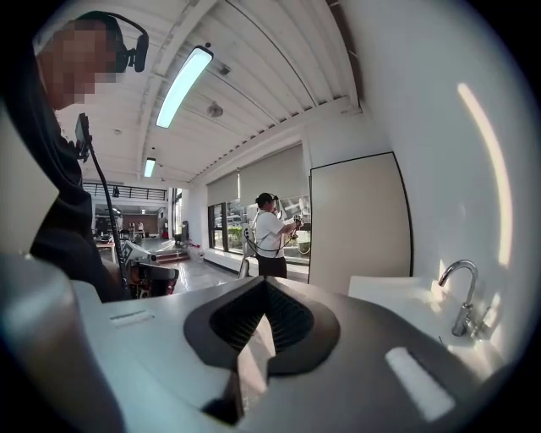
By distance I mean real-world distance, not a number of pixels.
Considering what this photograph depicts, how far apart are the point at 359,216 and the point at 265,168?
209.4 centimetres

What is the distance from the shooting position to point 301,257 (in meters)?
2.25

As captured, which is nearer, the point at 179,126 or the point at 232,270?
the point at 179,126

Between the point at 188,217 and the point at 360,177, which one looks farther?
the point at 188,217

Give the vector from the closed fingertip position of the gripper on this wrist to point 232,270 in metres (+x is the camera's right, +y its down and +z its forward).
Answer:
(-0.870, 1.381, 2.859)

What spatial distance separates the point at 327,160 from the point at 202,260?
4336mm

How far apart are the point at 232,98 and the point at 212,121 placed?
1.952 ft

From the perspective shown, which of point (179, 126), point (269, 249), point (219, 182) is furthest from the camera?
point (219, 182)

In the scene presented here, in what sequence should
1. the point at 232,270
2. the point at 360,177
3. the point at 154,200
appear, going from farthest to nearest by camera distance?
the point at 154,200, the point at 232,270, the point at 360,177

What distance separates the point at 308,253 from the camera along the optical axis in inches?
86.48

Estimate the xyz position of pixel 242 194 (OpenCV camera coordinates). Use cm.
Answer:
(-60.7, -45.8, 304.2)

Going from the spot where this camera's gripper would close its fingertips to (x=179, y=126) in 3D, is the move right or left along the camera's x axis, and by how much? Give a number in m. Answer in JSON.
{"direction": "left", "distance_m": 1.553}

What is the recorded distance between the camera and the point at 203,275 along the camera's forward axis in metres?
2.73

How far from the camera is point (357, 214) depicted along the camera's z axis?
101.3 centimetres

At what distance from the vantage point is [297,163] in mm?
2164

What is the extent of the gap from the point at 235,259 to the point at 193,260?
217.1 cm

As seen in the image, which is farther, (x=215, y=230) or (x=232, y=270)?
(x=215, y=230)

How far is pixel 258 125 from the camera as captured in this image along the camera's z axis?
2079 millimetres

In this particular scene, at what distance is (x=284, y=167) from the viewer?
233.5 cm

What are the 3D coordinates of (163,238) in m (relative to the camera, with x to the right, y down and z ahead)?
(-4.656, 1.172, 4.745)

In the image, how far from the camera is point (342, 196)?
3.719 ft

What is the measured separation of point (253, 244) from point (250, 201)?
1.43m

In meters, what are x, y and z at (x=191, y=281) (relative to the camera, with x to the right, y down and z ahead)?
(-1.658, 1.500, 2.357)

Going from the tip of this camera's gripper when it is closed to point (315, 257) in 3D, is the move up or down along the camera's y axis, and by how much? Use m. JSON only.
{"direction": "down", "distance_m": 0.388}

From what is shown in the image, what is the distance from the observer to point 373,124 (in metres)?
1.17

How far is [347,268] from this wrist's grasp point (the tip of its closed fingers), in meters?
1.20

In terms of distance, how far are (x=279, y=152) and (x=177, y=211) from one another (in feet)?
16.94
